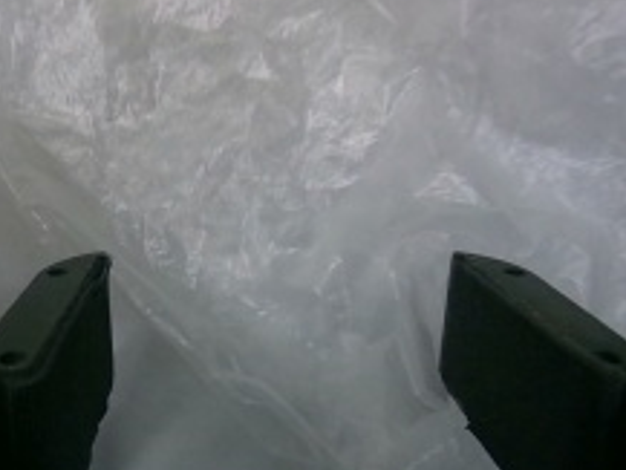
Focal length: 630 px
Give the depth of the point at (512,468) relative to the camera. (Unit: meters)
About 0.086 m
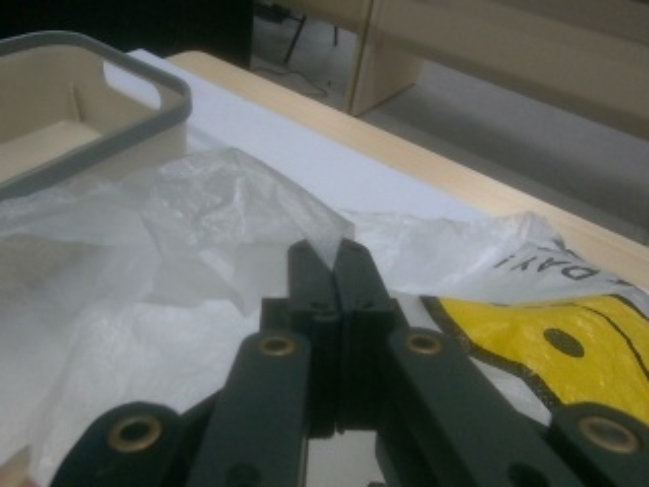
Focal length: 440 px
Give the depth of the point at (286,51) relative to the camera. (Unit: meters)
About 2.265 m
